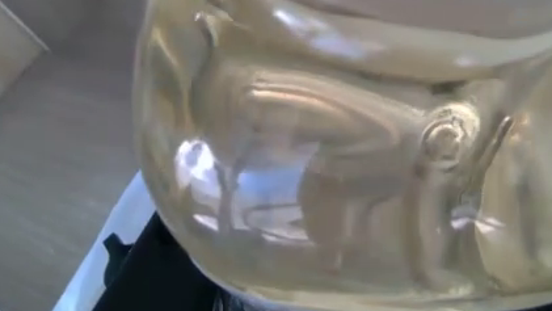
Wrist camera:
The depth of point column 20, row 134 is 0.640 metres.
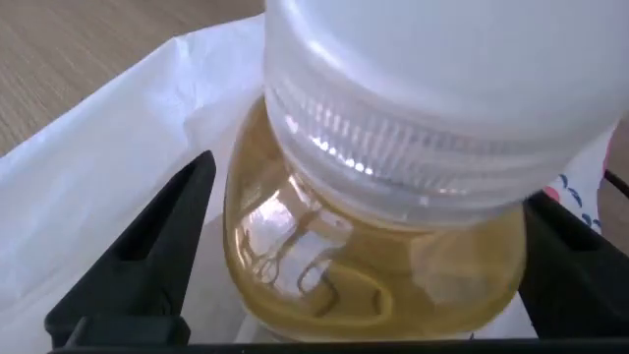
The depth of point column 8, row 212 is 0.202 metres.
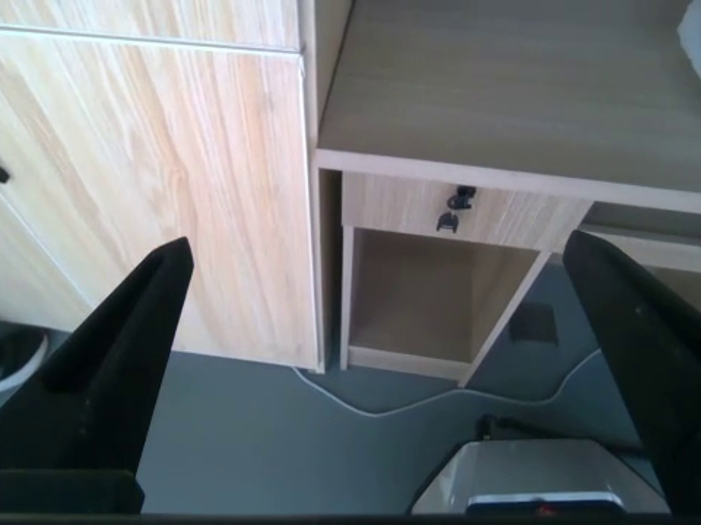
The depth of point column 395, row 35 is 0.675 metres.
